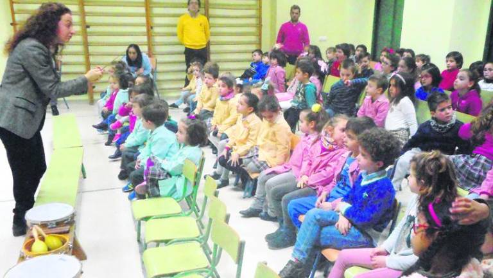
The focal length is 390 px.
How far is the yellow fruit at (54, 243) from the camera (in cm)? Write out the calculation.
Endpoints: (44, 242), (63, 242)
Real size ~ 9.5 cm
Size in the image = 63 - 44 = 19 px
Distance = focal length * real size / size in the image = 390 * 9.5 / 19 = 195.0 cm
